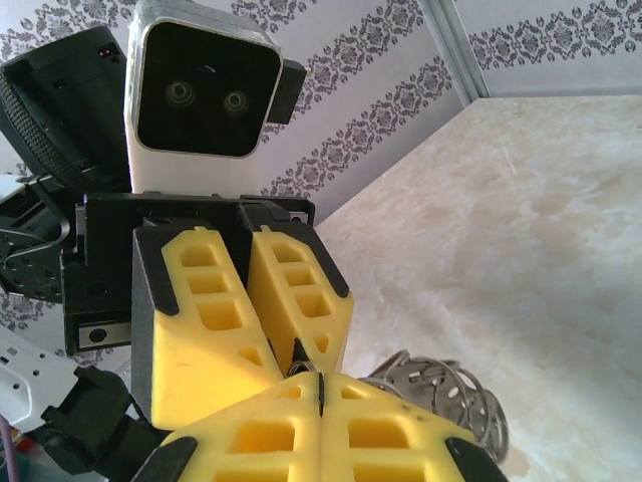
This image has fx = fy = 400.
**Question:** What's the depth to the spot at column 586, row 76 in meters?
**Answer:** 0.569 m.

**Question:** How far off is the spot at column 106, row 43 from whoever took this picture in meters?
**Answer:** 0.180 m.

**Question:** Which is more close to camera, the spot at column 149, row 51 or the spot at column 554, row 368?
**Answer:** The spot at column 149, row 51.

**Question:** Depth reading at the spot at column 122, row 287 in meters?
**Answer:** 0.144 m.

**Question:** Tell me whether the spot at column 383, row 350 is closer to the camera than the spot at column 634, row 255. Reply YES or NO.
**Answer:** NO.

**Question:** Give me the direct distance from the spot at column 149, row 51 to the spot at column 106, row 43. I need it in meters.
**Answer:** 0.087 m.

